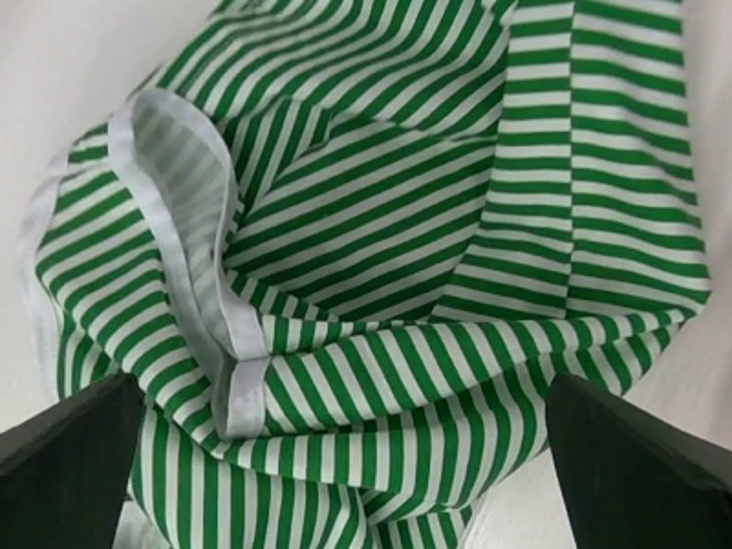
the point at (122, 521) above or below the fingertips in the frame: below
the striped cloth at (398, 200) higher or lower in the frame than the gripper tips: higher
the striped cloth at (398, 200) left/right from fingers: right 1 in
